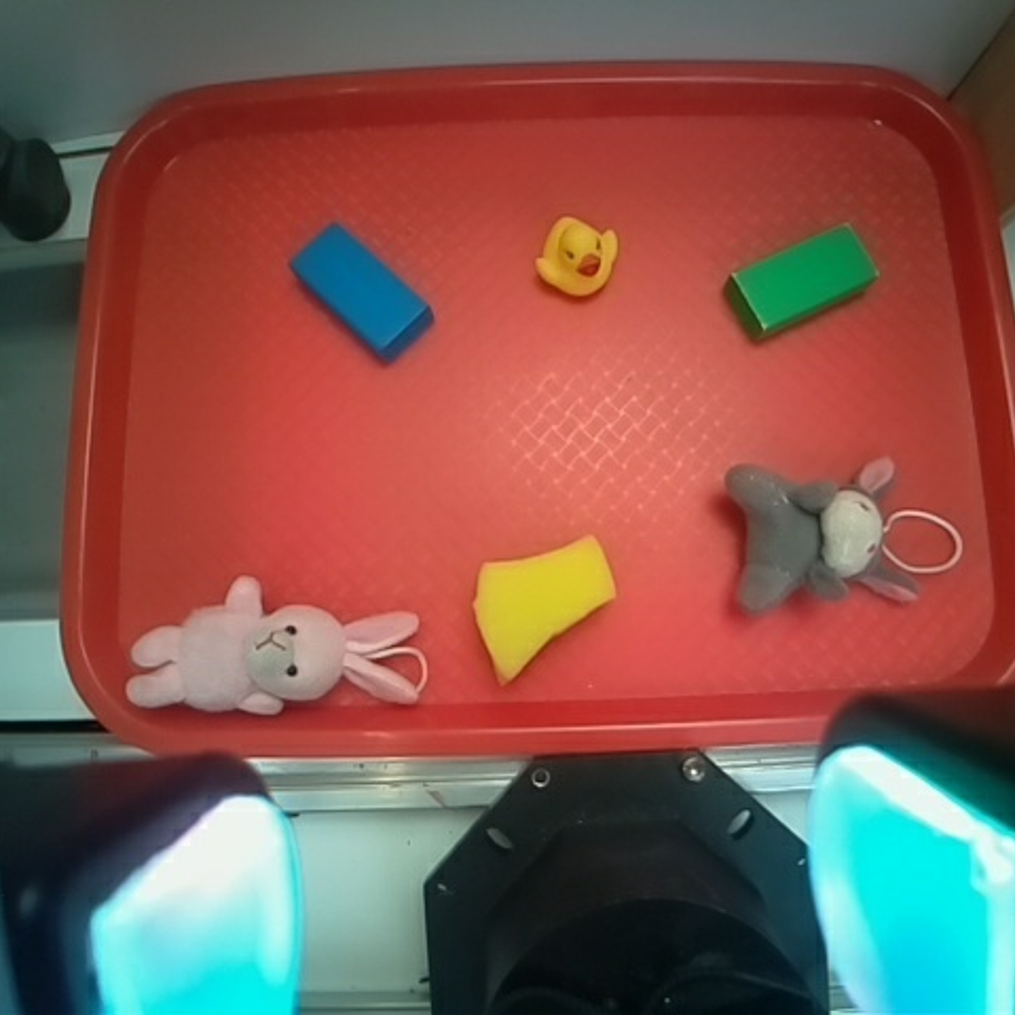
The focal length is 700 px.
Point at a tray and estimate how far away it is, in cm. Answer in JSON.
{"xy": [197, 445], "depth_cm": 29.5}
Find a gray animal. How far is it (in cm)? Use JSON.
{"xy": [810, 536], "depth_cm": 27.6}
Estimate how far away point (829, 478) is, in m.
0.30
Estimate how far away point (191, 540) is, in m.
0.29
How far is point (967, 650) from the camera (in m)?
0.29
